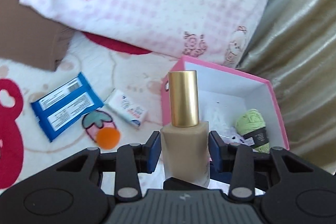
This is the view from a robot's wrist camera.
wondering how long the small white box @ (x=129, y=110) is
Use cm. Leave out the unit. -> 8
